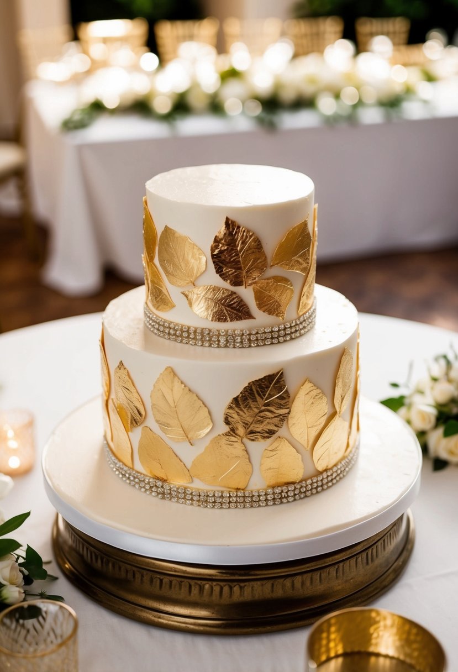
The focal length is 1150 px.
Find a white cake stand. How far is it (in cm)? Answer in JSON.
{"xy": [233, 541], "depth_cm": 98.2}
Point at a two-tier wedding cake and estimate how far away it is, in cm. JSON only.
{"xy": [230, 347], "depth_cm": 102.4}
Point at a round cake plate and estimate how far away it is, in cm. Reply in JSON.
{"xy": [233, 528], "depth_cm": 100.3}
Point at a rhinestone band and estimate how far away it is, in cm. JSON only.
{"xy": [231, 495], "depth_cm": 103.2}
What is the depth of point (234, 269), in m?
1.00
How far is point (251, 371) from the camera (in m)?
1.00
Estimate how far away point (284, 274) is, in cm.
102.2
